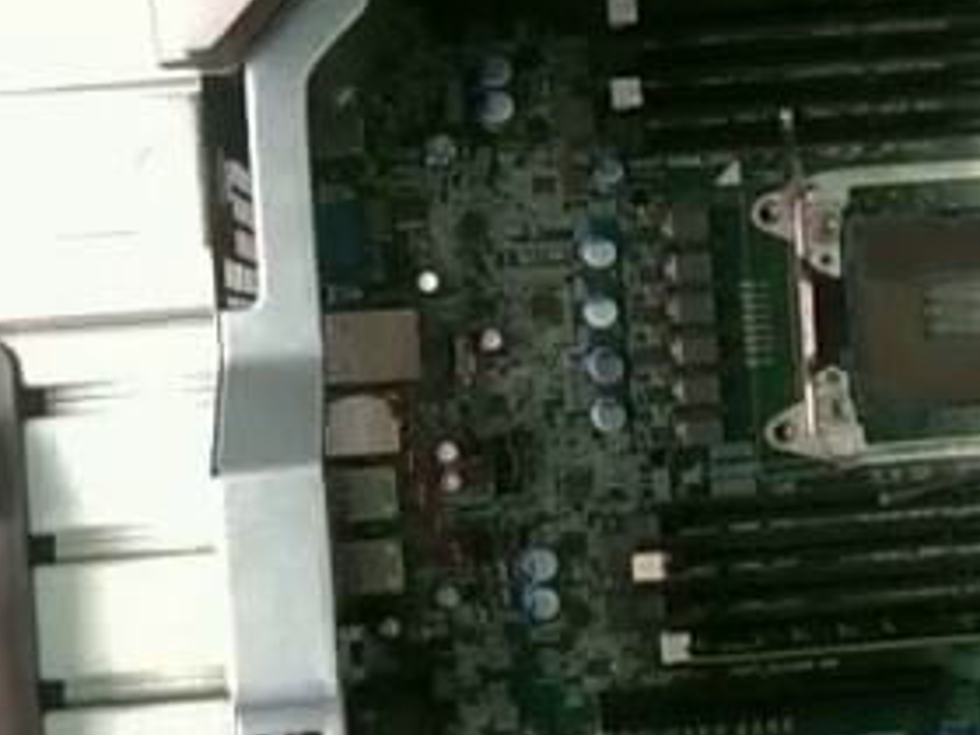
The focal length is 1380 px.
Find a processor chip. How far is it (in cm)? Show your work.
Position in the image: (960, 299)
Endpoints: (955, 210), (965, 405)
Size in pixels = sqrt((965 - 955)^2 + (405 - 210)^2) = 195 px
Actual size ≈ 5.0 cm
Depth = focal length * actual size / size in pixels = 1380 * 5.0 / 195 = 35.4 cm
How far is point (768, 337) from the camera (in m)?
0.35
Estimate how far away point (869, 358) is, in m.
0.35
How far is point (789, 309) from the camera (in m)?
0.35
